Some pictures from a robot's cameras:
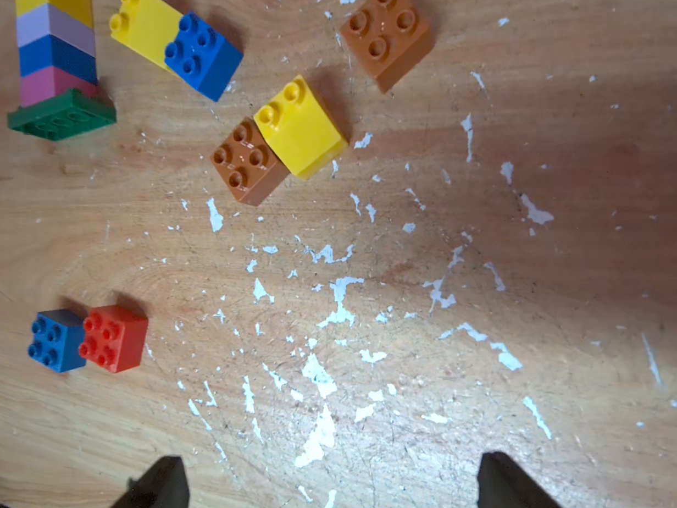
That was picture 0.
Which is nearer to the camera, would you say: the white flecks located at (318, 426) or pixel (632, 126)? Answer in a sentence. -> Out of the white flecks located at (318, 426) and pixel (632, 126), closest to the camera is pixel (632, 126).
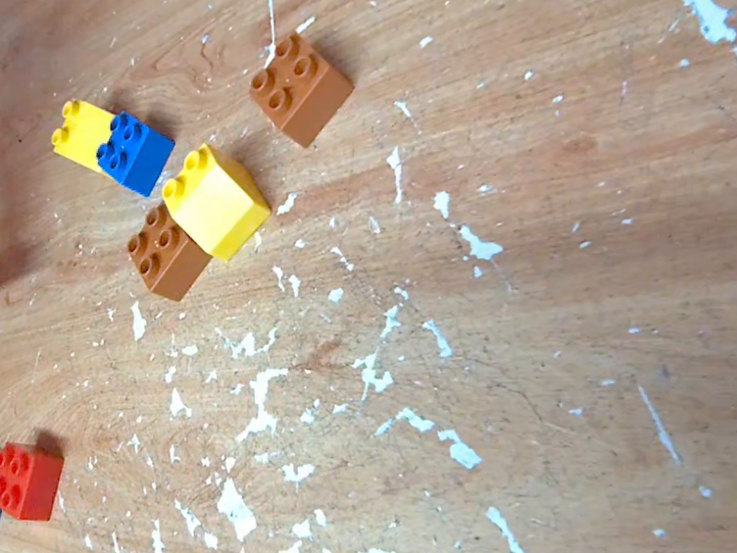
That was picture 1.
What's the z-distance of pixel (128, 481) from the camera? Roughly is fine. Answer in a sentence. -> Pixel (128, 481) is at a depth of 30 cm.
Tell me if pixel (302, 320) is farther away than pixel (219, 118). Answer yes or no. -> No.
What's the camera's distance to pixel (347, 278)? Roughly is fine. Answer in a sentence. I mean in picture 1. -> Pixel (347, 278) sits 27 cm from the camera.
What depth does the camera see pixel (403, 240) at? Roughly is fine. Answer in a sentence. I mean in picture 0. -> The distance from the camera to pixel (403, 240) is 19 cm.
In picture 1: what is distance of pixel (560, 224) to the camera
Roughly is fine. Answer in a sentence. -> Seen from the camera, pixel (560, 224) lies at a depth of 23 cm.
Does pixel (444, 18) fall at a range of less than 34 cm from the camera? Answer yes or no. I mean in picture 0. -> Yes.
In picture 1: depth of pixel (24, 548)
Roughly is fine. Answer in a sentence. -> Looking through the camera, pixel (24, 548) is about 33 cm away.
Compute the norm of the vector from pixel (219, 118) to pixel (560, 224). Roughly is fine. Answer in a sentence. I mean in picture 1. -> Pixel (219, 118) and pixel (560, 224) sit about 18 cm from each other.
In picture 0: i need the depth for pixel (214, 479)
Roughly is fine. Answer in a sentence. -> In camera coordinates, pixel (214, 479) has a depth of 23 cm.
